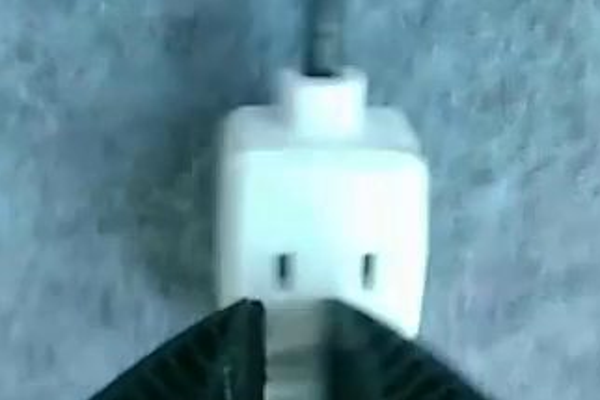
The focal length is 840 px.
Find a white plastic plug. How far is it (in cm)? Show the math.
Position in the image: (323, 194)
Edge pixels: (320, 300), (328, 79)
Size in pixels = sqrt((328 - 320)^2 + (300 - 79)^2) = 221 px
Physical size ≈ 3.2 cm
Depth = focal length * physical size / size in pixels = 840 * 3.2 / 221 = 12.2 cm
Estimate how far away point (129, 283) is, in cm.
14.3
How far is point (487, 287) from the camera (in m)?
0.148
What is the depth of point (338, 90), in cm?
11.6
